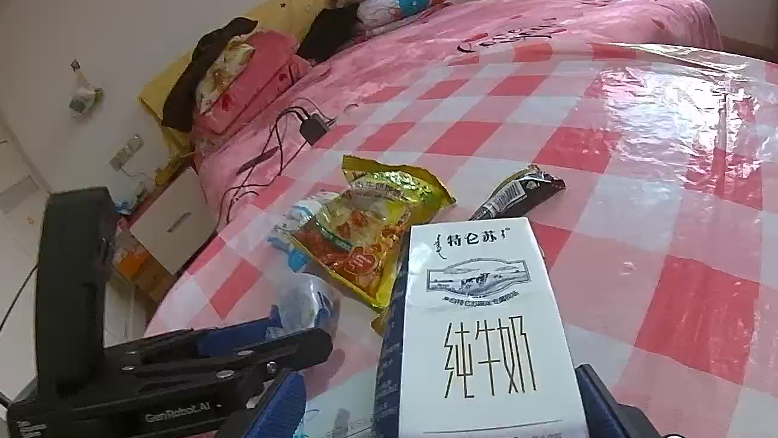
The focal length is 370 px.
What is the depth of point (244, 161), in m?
0.978
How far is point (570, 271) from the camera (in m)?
0.180
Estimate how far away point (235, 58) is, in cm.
128.8
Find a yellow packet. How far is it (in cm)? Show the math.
Location: (353, 236)
Edges: (334, 279), (408, 165)
Apparent size = sqrt((408 - 334)^2 + (279 - 165)^2) = 136 px
Physical size ≈ 8.9 cm
Depth = focal length * physical size / apparent size = 370 * 8.9 / 136 = 24.2 cm
